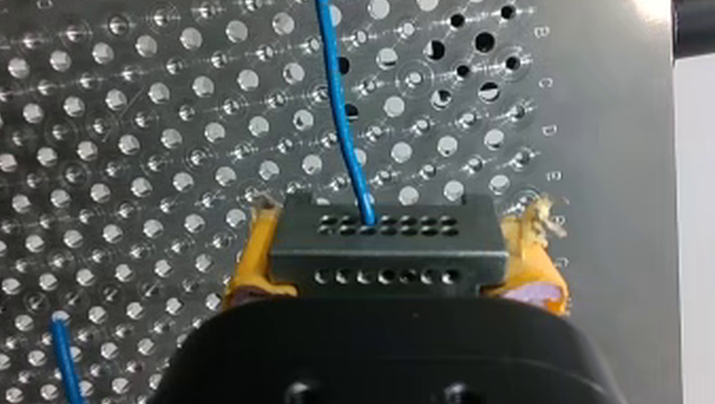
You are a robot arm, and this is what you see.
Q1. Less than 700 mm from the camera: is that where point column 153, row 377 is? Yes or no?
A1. Yes

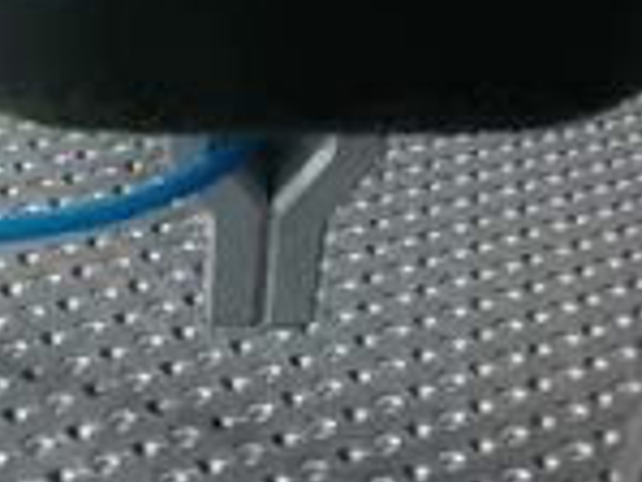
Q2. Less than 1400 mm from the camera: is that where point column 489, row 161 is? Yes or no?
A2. Yes

